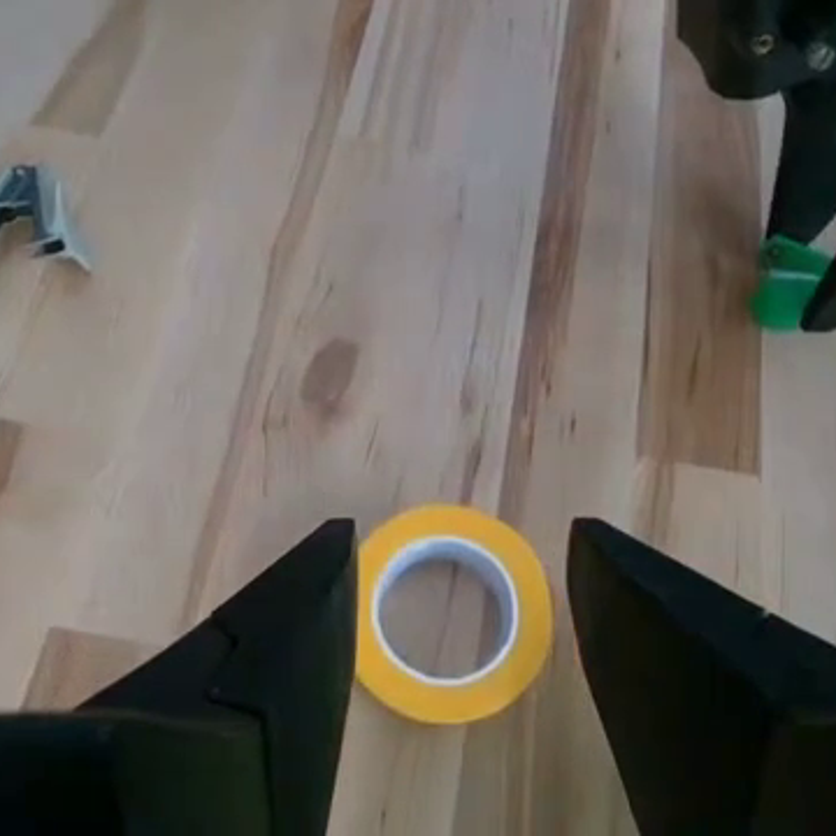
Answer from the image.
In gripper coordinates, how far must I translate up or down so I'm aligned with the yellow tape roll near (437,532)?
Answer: down by 2.2 in
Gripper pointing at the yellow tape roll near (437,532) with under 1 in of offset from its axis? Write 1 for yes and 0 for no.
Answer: 0
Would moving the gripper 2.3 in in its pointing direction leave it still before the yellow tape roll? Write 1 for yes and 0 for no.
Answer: 1
